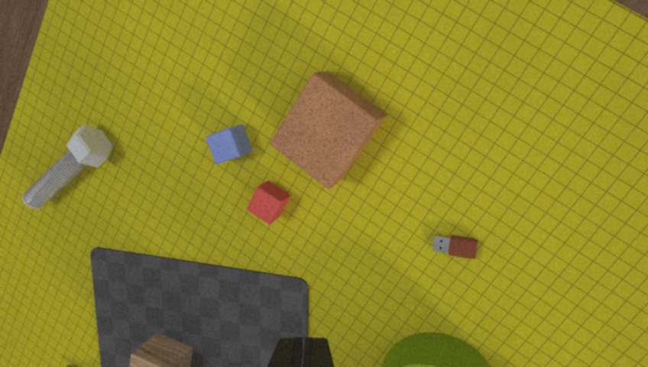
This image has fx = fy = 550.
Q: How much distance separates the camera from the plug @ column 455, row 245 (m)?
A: Close to 0.405 metres.
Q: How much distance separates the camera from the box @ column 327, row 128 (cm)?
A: The box @ column 327, row 128 sits about 38.9 centimetres away.
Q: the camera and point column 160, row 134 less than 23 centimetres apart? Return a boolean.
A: False
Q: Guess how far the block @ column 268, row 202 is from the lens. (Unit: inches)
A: 16.9 inches from the camera.
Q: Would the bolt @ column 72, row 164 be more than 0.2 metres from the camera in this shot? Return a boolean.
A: True
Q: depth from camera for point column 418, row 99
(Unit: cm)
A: Looks like 39.7 centimetres.
